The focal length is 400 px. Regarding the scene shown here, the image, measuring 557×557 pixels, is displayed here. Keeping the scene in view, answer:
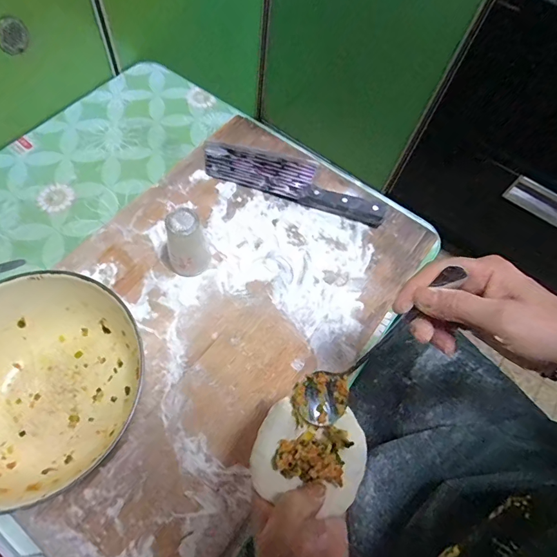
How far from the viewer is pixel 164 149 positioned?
1.989ft

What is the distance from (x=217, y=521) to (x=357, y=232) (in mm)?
377

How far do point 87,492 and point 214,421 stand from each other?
137 mm

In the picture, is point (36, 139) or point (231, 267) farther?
point (36, 139)

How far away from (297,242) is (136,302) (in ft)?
0.719

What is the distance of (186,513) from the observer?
0.380 meters

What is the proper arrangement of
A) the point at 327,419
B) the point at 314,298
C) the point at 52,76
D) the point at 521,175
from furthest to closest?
1. the point at 521,175
2. the point at 52,76
3. the point at 314,298
4. the point at 327,419

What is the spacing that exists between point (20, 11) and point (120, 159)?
35.5cm

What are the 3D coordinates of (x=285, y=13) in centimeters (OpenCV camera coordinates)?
(1.5, -64.5, 95.7)

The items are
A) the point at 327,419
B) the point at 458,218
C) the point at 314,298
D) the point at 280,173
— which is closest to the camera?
the point at 327,419

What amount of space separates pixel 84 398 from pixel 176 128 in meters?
0.429

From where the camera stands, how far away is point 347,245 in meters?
0.531

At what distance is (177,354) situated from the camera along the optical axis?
44.7 centimetres

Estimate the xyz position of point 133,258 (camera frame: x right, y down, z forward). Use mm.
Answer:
(-186, -26, 496)

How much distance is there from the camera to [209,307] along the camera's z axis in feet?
1.566

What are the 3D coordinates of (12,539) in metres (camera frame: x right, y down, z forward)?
(-0.256, 0.251, 0.370)

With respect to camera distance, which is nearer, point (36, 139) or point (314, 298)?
point (314, 298)

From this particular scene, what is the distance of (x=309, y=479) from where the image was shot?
29.3 cm

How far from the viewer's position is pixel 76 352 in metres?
0.434

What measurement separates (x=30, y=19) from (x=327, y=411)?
0.814 m

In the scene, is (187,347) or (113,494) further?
(187,347)

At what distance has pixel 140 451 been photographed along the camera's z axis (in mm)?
399

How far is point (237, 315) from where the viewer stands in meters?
0.477
